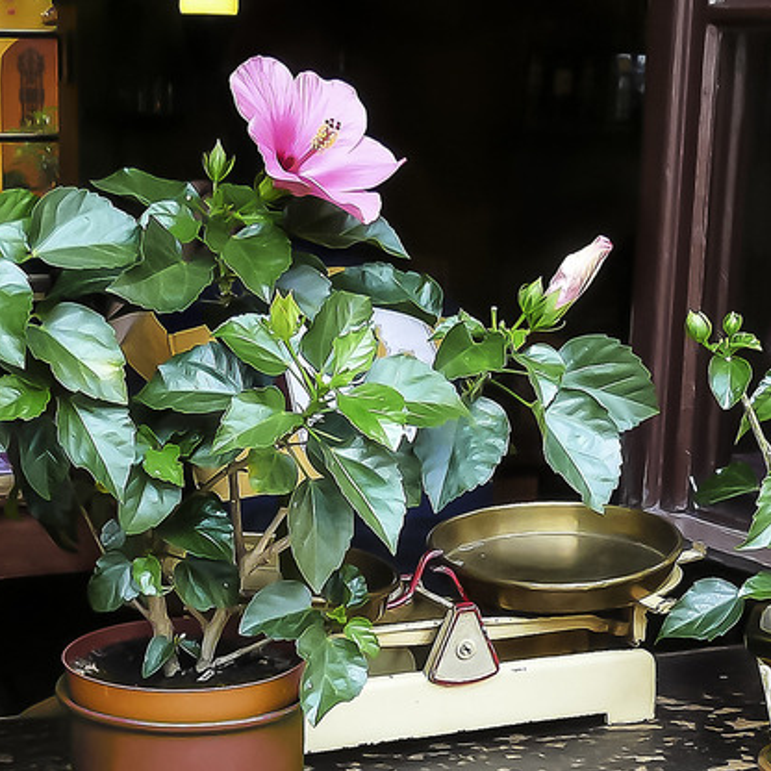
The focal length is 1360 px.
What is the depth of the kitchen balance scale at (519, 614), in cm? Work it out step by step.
Opposite edges: (305, 731), (657, 698)
True span ≈ 33.8 cm
Span in the image = √((657 − 305)² + (731 − 698)²) = 354 px
Distance from the camera = focal length × true span ÷ span in the image = 1360 × 33.8 ÷ 354 = 129.9 cm
